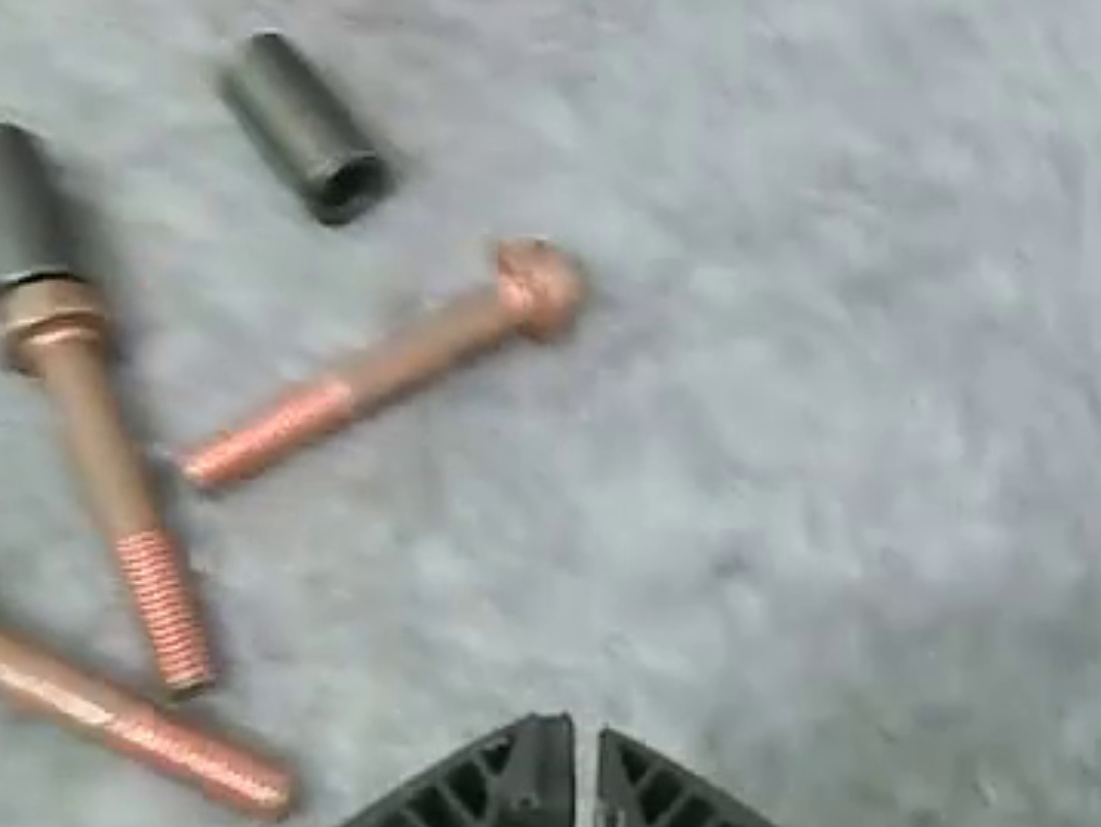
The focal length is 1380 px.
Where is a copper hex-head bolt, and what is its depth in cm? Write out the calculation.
Location: (533, 299)
Edges: (253, 415), (578, 268)
Apparent span = √((578 − 253)² + (415 − 268)²) = 357 px
Actual span ≈ 6.2 cm
Depth = focal length × actual span ÷ apparent span = 1380 × 6.2 ÷ 357 = 24.0 cm
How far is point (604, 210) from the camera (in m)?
0.271
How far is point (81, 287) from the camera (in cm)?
23.7
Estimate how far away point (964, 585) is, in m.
0.246
